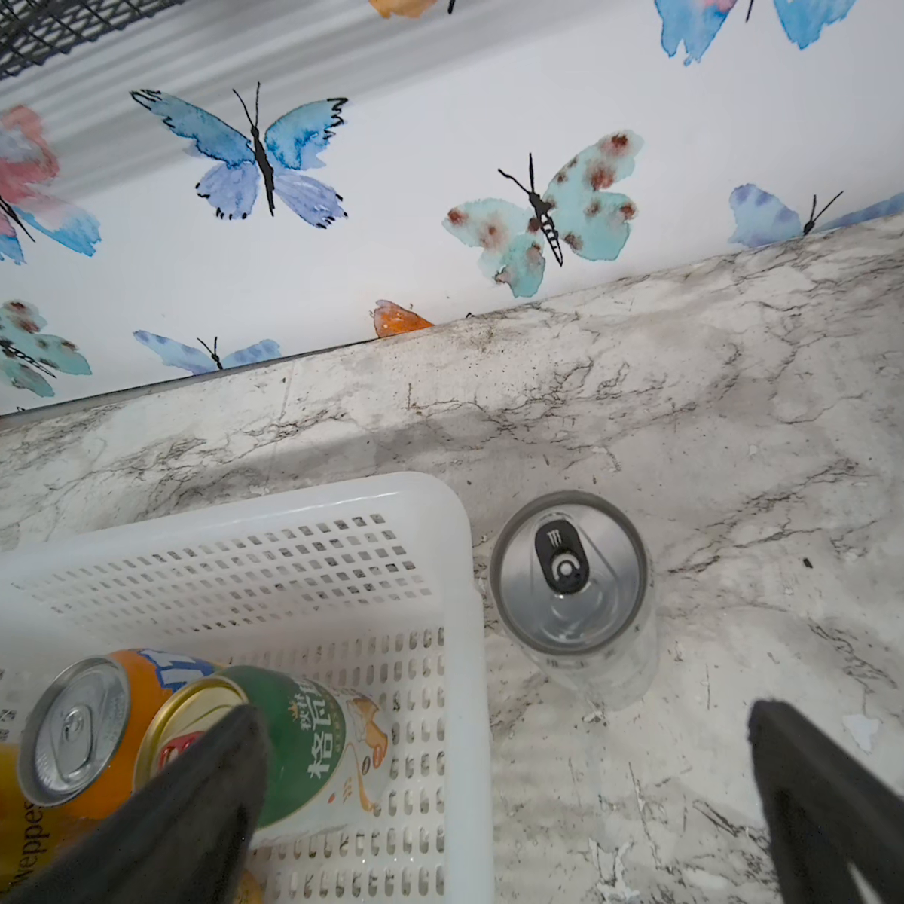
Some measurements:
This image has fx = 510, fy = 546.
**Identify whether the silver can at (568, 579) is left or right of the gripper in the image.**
right

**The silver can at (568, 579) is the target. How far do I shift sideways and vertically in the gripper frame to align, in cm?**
right by 2.3 cm, down by 2.3 cm

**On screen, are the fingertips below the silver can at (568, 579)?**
yes

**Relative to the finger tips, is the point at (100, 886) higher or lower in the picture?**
lower

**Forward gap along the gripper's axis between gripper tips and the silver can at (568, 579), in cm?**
7.0 cm

